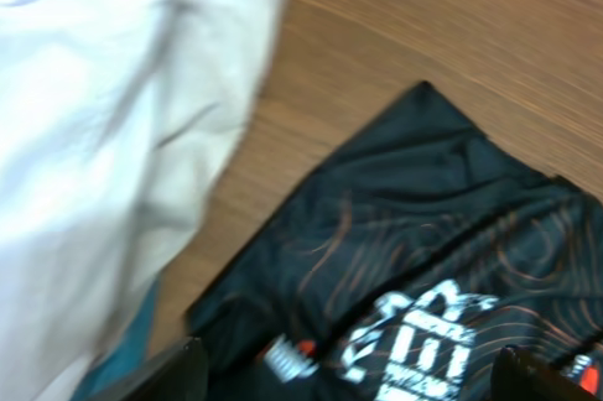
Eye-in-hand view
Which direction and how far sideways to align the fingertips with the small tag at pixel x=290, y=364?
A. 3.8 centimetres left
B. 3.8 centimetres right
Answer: A.
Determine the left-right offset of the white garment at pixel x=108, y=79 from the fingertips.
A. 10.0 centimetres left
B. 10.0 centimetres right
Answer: A.
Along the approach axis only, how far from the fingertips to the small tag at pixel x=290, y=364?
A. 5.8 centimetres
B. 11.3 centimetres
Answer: B.
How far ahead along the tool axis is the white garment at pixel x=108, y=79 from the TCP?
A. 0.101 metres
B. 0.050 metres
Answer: A.
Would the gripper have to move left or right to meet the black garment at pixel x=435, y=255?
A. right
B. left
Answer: A.
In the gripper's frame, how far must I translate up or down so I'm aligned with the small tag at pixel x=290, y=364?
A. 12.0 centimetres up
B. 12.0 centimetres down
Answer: B.
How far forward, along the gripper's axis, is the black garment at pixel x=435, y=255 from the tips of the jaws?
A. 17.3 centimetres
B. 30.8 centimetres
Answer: A.
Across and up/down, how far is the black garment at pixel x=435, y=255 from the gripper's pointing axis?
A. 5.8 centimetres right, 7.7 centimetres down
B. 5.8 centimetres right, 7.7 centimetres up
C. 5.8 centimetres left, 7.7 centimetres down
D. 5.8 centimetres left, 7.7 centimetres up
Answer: A.
